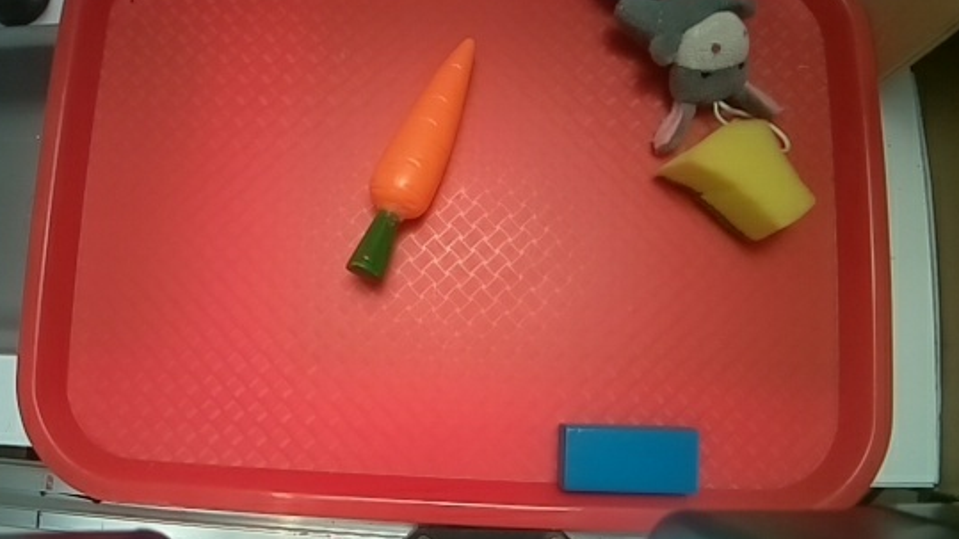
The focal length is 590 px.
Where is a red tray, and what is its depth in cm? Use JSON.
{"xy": [216, 347], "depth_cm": 28.8}
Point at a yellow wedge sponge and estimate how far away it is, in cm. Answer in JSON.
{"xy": [739, 185], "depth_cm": 26.8}
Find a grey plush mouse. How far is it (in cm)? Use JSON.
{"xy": [700, 43], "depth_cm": 26.4}
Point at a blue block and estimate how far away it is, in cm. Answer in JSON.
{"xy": [630, 459], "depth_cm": 27.2}
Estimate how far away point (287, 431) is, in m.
0.285
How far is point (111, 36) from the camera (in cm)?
29.9
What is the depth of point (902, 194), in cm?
30.0
